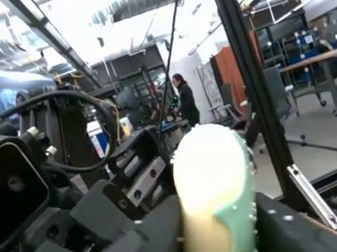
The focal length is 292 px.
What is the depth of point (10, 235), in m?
0.149
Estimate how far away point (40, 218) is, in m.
0.153
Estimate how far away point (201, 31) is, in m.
4.385
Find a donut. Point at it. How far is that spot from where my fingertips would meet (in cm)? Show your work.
Where the fingertips would meet: pixel (213, 200), depth ≈ 11.0 cm
Donut: pixel (212, 191), depth ≈ 8.2 cm
Ahead = object depth − fingertip depth = 8.2 − 11.0 = -2.8 cm
Right of the fingertips ≈ -0.3 cm
Down from the fingertips ≈ -0.7 cm
Distance = √(ahead² + right² + down²) = √((-2.8)² + (-0.3)² + (-0.7)²) = 2.9 cm
